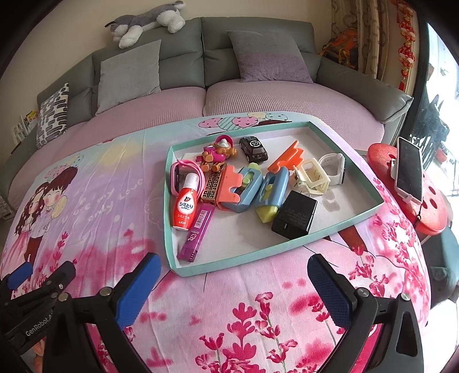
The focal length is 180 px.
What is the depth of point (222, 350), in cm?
12.3
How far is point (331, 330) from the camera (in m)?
0.123
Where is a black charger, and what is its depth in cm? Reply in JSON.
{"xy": [292, 222], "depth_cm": 18.1}
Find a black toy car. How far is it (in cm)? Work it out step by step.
Position in the image: (251, 145)
Opposite edges: (245, 154), (262, 144)
Size in pixels = √((262 − 245)² + (154 − 144)²) = 20 px
True size ≈ 3.2 cm
Depth = focal length × true size ÷ size in pixels = 180 × 3.2 ÷ 20 = 28.8 cm
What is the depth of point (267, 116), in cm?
40.9
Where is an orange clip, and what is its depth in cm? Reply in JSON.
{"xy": [290, 158], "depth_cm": 23.1}
